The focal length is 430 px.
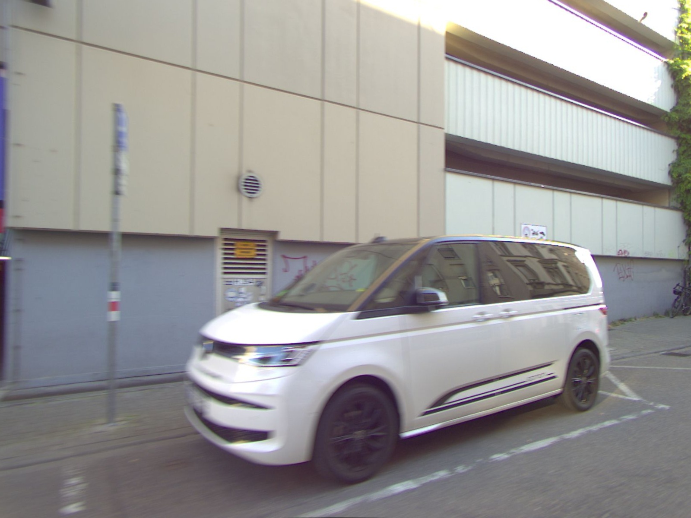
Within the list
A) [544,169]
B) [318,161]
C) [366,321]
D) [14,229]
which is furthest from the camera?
[544,169]

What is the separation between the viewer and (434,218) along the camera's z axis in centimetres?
890

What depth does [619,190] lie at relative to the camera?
54.0ft

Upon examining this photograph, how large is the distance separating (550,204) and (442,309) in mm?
8726

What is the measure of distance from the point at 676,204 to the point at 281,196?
1474cm

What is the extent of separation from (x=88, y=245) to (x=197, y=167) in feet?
6.02

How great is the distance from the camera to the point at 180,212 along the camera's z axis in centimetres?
633

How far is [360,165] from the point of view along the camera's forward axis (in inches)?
313

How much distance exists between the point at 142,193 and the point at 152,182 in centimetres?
21

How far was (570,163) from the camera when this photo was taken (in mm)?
12054

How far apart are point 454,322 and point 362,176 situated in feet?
15.5

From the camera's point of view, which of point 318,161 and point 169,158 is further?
point 318,161

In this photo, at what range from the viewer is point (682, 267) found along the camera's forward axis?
49.9 feet

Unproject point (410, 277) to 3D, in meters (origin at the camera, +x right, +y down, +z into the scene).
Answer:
(0.54, 0.15, 3.56)

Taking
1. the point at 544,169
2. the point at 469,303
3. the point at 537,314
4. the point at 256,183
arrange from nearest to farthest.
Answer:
the point at 469,303
the point at 537,314
the point at 256,183
the point at 544,169

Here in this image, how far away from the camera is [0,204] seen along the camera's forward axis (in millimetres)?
5180

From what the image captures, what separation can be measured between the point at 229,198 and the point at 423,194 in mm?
4012

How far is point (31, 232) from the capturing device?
5424mm

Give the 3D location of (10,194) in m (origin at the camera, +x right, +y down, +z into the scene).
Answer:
(-4.15, -0.77, 5.19)

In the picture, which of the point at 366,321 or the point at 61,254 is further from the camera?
the point at 61,254

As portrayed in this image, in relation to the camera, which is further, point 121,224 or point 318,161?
point 318,161

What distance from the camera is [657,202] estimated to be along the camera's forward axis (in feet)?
49.8

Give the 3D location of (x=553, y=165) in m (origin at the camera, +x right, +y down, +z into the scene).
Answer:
(6.16, -2.67, 12.73)
